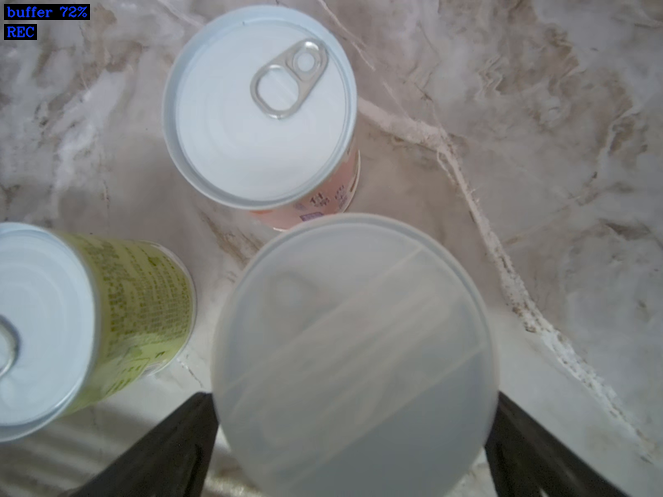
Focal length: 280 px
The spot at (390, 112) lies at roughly 0.163 metres from the camera.
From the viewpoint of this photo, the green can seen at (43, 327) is 0.112 metres away.
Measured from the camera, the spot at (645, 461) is 0.132 metres away.
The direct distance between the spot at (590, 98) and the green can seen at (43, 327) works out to 0.279 metres.
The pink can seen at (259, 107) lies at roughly 0.109 metres from the camera.
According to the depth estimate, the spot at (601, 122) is 0.147 metres from the camera.
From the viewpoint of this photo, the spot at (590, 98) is 0.149 metres away.
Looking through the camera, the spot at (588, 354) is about 0.140 metres away.
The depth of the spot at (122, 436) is 0.169 metres.
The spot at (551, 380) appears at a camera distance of 0.141 metres.
